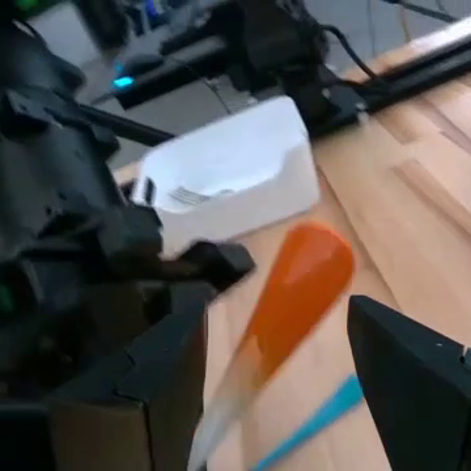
- Distance from the end of the fingers to the orange-handled fork at column 288, row 304, please. Answer in millimeters.
= 3
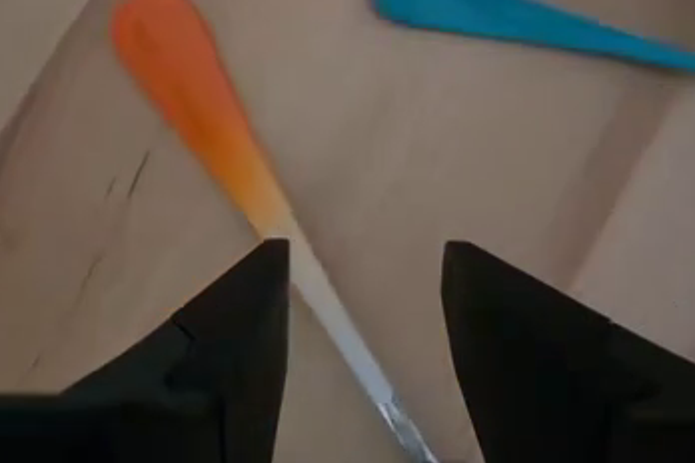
- Distance from the end of the fingers to the orange-handled fork at column 196, row 96, please. Answer in millimeters.
= 66
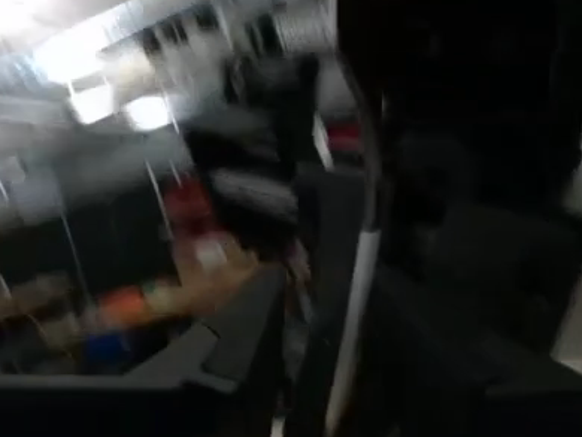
- Distance from the end of the fingers to the fork at column 360, row 269, please. Answer in millimeters.
= 8
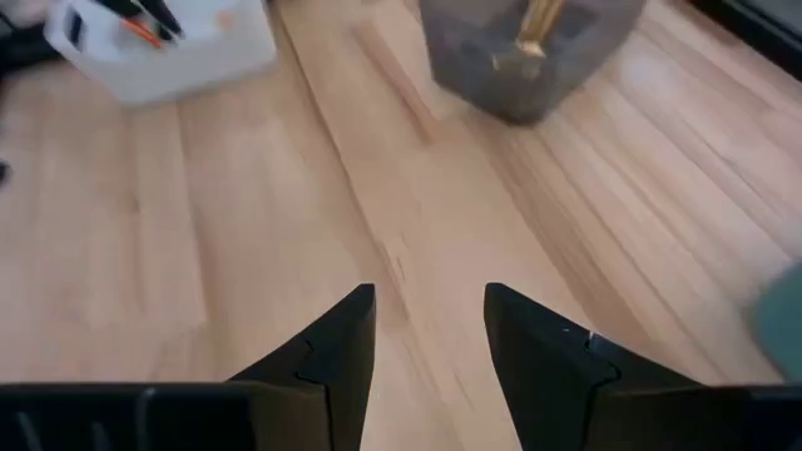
- Distance from the end of the fingers to the white tray at column 163, row 50, please. Answer in millimeters.
= 406
